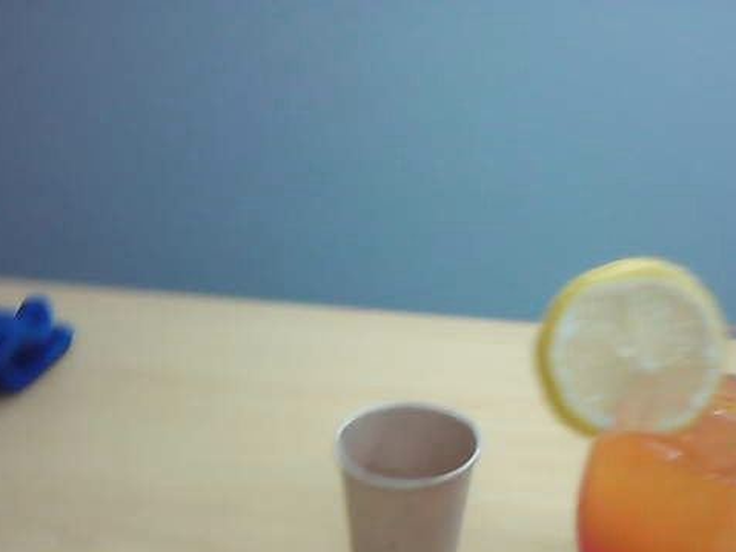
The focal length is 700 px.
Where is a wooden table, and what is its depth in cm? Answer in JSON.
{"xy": [165, 508], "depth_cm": 43.8}
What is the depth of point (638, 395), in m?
0.191
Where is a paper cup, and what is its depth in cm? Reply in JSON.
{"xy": [407, 498], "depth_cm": 32.5}
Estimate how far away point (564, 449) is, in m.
0.529
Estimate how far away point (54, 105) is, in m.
0.667
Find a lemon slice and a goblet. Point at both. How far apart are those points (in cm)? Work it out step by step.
Lemon slice: pixel (633, 346), depth: about 19.0 cm
Goblet: pixel (718, 522), depth: about 17.8 cm
Difference in the image plane: about 4.9 cm
Depth difference = 19.0 - 17.8 = 1.2 cm
Total distance = sqrt(difference in the image plane^2 + depth difference^2) = sqrt(4.9^2 + 1.2^2) = 5.0 cm
